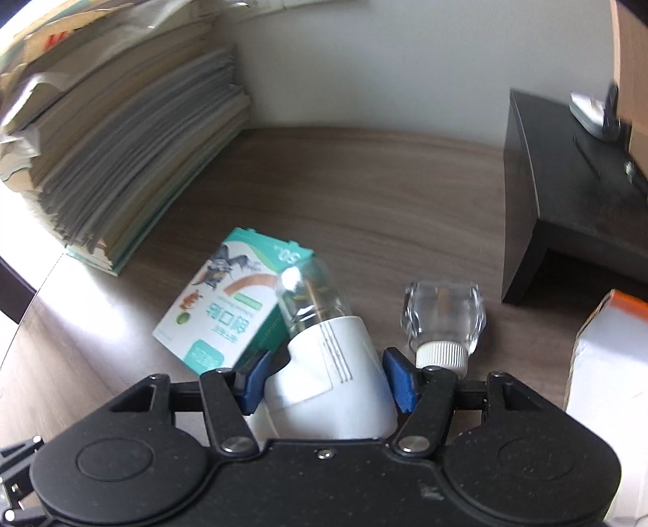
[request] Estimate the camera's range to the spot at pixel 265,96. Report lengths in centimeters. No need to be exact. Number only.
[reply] 36
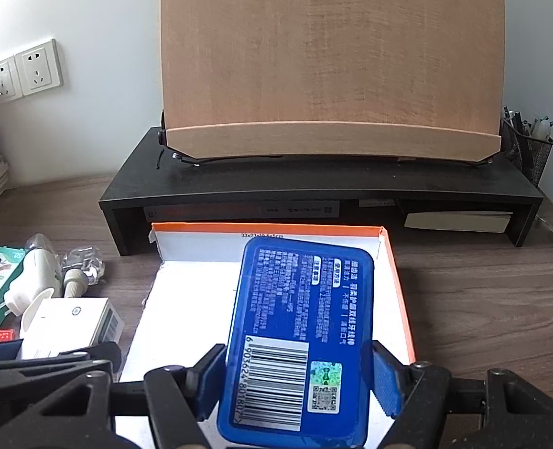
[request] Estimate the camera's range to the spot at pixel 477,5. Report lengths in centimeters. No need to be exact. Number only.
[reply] 31
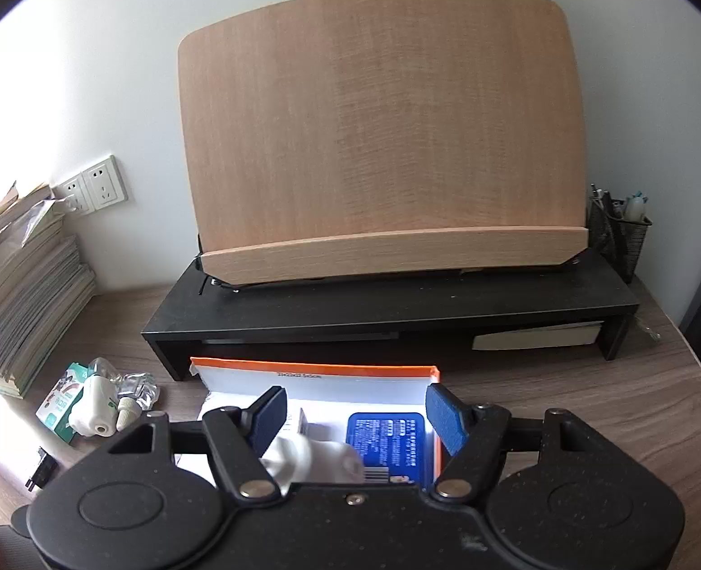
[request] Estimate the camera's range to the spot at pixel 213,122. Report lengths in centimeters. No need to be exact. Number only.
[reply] 28
